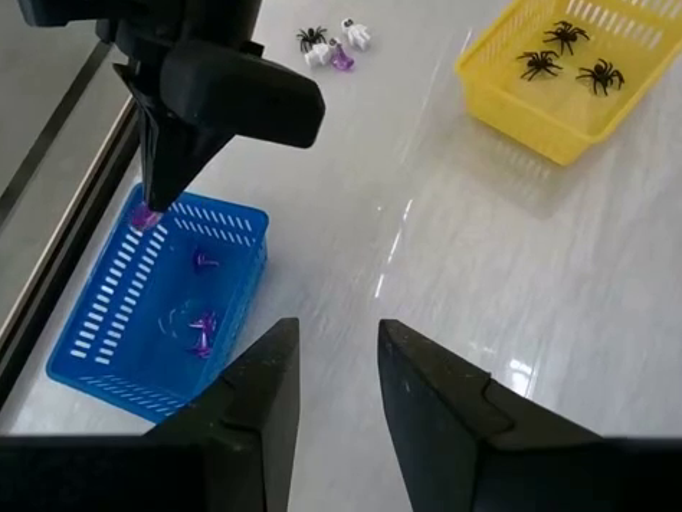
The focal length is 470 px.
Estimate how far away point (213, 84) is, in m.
0.16
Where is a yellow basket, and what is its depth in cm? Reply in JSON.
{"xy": [505, 102], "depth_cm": 32.2}
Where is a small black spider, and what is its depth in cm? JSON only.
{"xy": [541, 59], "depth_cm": 38.0}
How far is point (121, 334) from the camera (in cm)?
36.2
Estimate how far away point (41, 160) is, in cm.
161.3
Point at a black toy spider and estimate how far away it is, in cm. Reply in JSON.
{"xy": [567, 32], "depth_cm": 38.2}
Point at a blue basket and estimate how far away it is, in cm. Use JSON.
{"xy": [125, 360], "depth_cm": 35.9}
